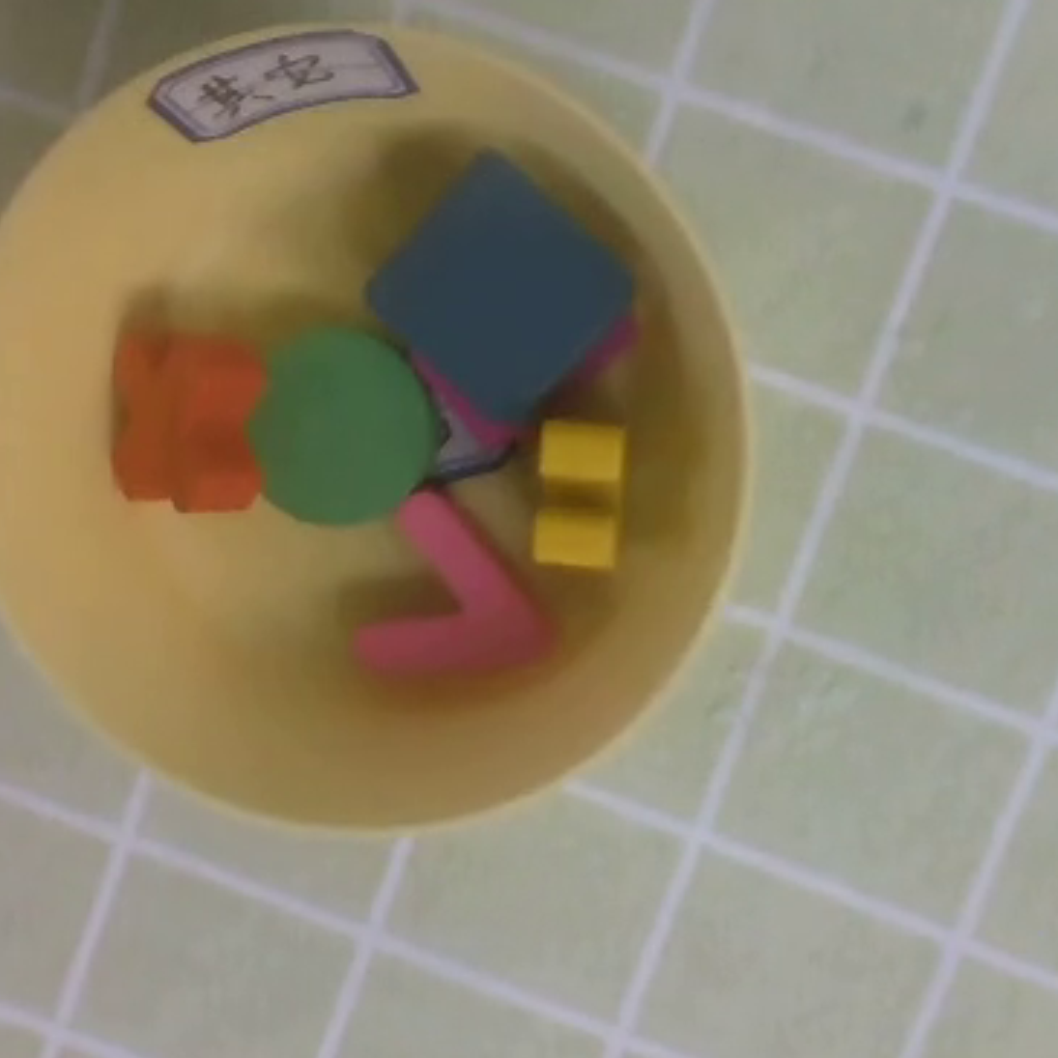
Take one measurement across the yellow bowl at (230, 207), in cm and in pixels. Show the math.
Real size ≈ 12.3 cm
Opposite edges: (349, 30), (349, 827)
Size in the image = 827 - 30 = 797 px
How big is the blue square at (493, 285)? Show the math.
Real size ≈ 3.4 cm
Opposite edges: (425, 224), (580, 363)
Size in the image = √((580 - 425)² + (363 - 224)²) = 208 px
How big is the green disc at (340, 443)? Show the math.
Real size ≈ 3.4 cm
Opposite edges: (316, 524), (373, 336)
Size in the image = √((373 - 316)² + (524 - 336)²) = 196 px
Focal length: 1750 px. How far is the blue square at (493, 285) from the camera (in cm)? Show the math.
Distance from the camera = focal length × real size / size in the image = 1750 × 3.4 / 208 = 28.6 cm
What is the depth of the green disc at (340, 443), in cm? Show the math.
Distance from the camera = focal length × real size / size in the image = 1750 × 3.4 / 196 = 30.4 cm
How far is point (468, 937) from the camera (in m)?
0.321
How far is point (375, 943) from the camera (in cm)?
32.3
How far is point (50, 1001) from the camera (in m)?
0.332
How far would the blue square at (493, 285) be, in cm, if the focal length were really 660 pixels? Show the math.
Distance from the camera = focal length × real size / size in the image = 660 × 3.4 / 208 = 10.8 cm
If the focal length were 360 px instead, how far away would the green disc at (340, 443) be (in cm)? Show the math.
Distance from the camera = focal length × real size / size in the image = 360 × 3.4 / 196 = 6.2 cm
